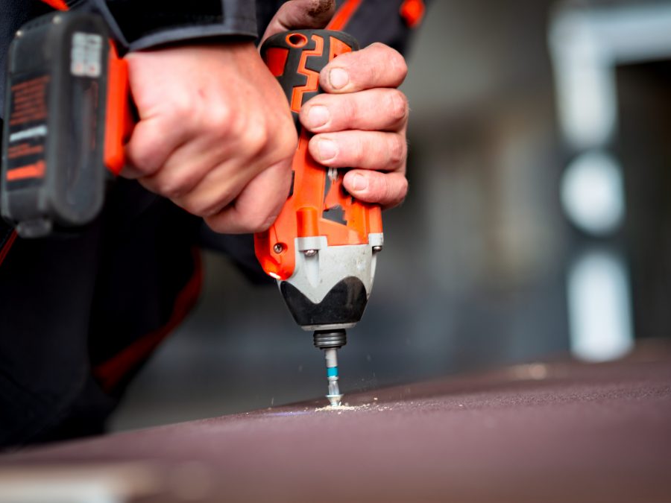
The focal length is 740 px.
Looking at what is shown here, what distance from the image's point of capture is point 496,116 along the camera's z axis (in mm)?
7108

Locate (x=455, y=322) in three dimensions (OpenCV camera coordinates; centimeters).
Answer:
(120, 71, 734)

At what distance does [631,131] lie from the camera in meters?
5.89

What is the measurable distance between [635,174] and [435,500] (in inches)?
234

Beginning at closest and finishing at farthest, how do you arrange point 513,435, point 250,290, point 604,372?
point 513,435 < point 604,372 < point 250,290

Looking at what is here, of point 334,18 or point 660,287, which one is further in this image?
point 660,287

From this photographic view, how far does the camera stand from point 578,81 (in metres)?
5.15

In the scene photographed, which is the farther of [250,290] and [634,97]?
[250,290]

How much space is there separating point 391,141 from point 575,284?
4440mm

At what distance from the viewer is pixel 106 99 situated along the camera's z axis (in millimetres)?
772

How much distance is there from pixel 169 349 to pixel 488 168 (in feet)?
12.4

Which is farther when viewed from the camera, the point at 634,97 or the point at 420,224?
the point at 420,224

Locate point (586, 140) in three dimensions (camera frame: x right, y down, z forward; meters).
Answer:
(1.74, -0.77, 5.10)

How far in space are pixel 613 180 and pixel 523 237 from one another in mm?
1564

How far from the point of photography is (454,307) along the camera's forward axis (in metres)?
7.40

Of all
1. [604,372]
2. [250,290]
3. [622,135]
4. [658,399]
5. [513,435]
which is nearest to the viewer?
[513,435]

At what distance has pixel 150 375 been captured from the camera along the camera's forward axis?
6.60 meters

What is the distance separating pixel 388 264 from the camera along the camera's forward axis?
7937 millimetres

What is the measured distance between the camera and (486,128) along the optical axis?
7.24 meters

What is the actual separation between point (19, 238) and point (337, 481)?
86 cm

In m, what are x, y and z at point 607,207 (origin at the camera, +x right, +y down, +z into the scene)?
(1.91, -0.31, 5.14)

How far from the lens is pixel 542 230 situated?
625 cm

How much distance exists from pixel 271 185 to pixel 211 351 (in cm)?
747
